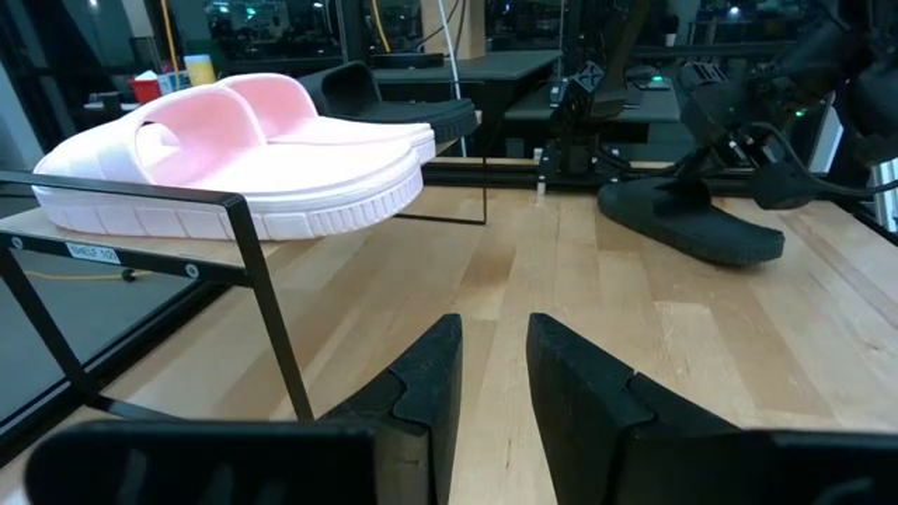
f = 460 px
Q1. does the black slide located at [344, 91] fall within 850 millimetres of gripper tips
A1. Yes.

Q2. Straight-line distance, gripper fingertips to the pink slide located at [323, 190]? In millimeters, please.
A2. 139

